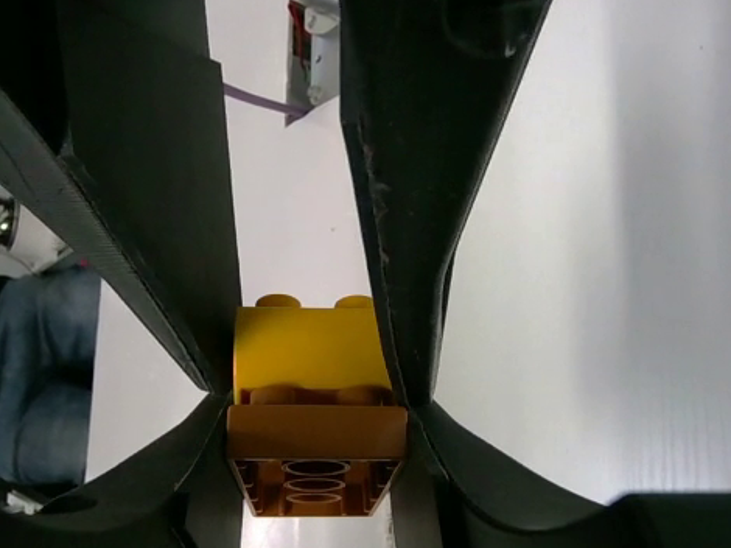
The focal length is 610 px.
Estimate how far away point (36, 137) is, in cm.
7.2
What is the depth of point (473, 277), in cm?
35.8
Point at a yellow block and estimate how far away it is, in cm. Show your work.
Position in the image: (305, 347)
Edge pixels: (304, 309), (312, 388)
Span in pixels = sqrt((312 - 304)^2 + (388 - 309)^2) = 79 px
Actual span: about 1.5 cm
Depth = focal length * actual span / span in pixels = 610 * 1.5 / 79 = 11.6 cm
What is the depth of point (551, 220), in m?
0.32
